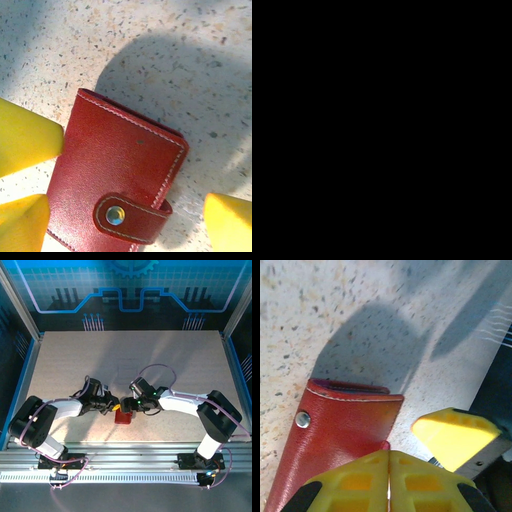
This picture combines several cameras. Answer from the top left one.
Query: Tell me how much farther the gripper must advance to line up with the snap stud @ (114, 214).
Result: 0.3 inches forward.
